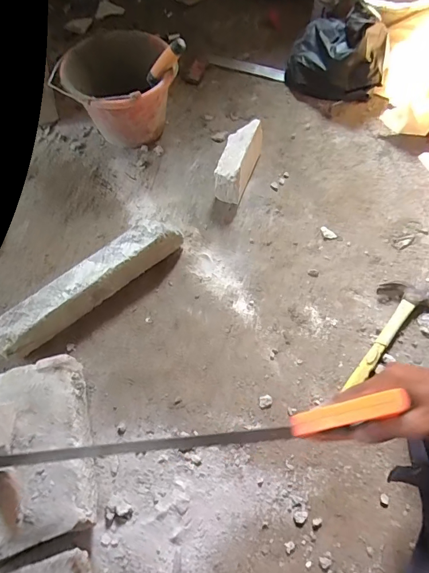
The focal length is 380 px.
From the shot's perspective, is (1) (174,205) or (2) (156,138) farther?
(2) (156,138)

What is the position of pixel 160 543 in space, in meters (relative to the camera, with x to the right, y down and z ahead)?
(-0.080, 0.378, 0.567)

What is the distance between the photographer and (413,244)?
797 mm

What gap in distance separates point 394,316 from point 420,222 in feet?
0.817

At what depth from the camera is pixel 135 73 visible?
3.090 feet

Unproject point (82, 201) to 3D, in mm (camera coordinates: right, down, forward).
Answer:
(-300, -192, 874)

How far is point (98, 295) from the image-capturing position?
73.0 cm

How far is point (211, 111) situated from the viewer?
1003 millimetres

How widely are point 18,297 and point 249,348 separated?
0.464 meters

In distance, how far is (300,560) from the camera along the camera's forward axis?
551 millimetres

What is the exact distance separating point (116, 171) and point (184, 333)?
444 millimetres

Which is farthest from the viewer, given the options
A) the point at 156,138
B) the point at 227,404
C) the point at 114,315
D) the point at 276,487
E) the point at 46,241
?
the point at 156,138

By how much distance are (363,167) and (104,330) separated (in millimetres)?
691

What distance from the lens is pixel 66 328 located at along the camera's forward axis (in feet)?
2.406

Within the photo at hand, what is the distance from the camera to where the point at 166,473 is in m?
0.611

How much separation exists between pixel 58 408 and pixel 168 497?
0.217 m

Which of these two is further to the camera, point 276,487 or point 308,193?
point 308,193

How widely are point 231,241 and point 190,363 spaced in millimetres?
276

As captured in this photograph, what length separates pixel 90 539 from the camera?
576 millimetres

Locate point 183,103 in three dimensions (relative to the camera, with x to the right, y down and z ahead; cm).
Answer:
(-8.5, -49.4, 104.1)

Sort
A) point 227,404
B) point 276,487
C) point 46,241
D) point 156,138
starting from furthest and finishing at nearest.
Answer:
1. point 156,138
2. point 46,241
3. point 227,404
4. point 276,487

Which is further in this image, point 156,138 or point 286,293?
point 156,138

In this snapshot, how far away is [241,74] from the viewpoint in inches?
43.43
